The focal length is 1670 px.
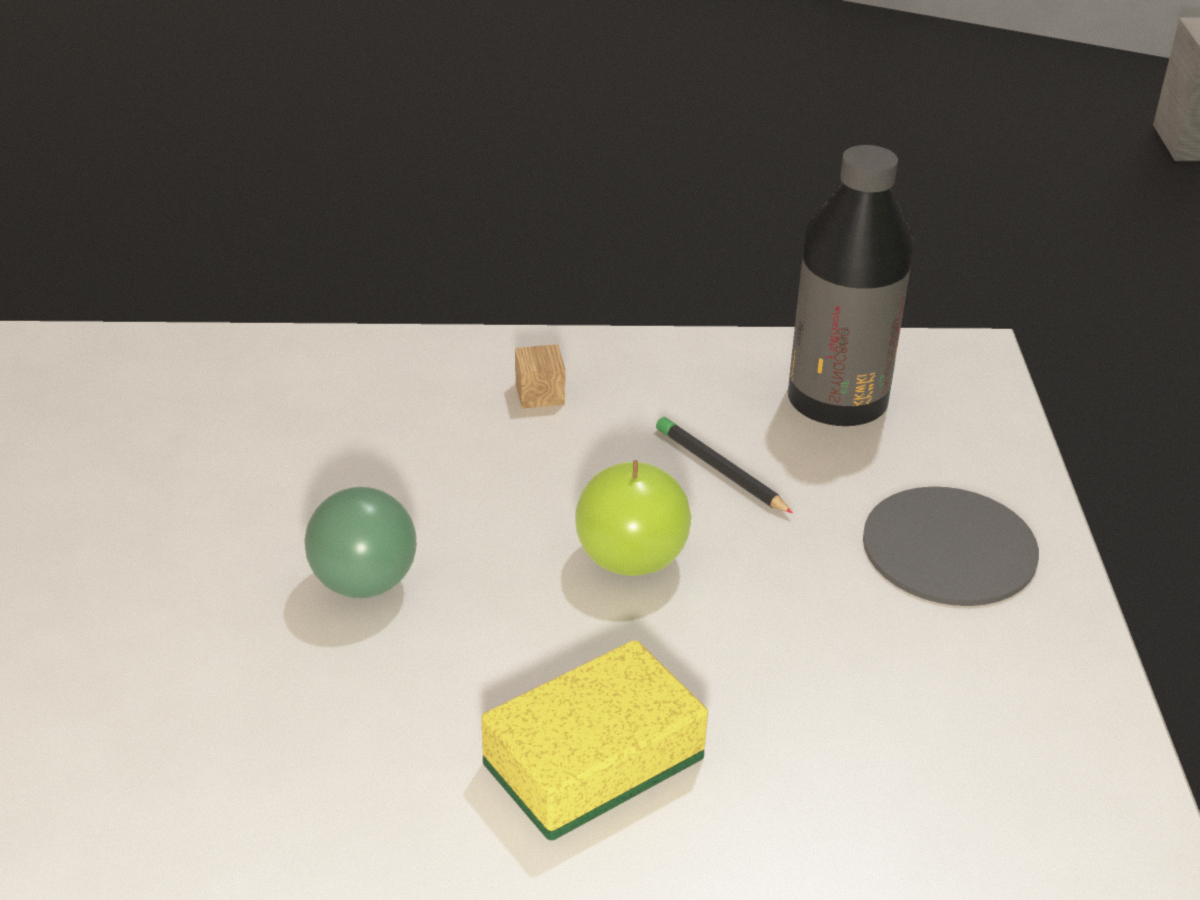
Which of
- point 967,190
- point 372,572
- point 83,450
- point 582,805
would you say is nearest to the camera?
point 582,805

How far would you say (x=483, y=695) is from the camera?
80.7 cm

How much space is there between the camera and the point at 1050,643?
0.845 m

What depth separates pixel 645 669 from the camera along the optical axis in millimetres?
777

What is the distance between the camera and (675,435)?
0.965 m

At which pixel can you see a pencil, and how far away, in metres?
[721, 464], 0.943 metres

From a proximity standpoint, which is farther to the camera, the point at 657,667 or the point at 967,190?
the point at 967,190

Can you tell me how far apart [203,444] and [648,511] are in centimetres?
28.0

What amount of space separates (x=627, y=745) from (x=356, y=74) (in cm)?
243.1

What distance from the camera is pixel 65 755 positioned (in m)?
0.771

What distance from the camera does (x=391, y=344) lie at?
1044 mm

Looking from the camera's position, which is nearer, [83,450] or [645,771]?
[645,771]

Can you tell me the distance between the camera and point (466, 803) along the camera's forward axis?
2.475ft

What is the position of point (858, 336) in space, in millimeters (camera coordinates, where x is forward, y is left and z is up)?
(947, -147, 64)

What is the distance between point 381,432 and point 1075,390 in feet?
4.945

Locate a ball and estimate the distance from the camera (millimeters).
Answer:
(360, 542), 823 millimeters

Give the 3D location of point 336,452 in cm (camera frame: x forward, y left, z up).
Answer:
(95.6, 15.1, -0.1)

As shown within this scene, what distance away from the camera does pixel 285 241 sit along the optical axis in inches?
99.46

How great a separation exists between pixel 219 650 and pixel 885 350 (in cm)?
40.9
